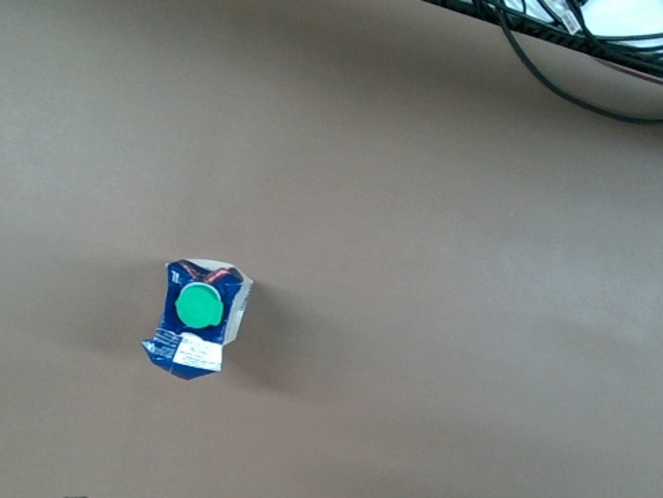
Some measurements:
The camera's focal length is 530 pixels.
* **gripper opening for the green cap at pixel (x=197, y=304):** 36 mm
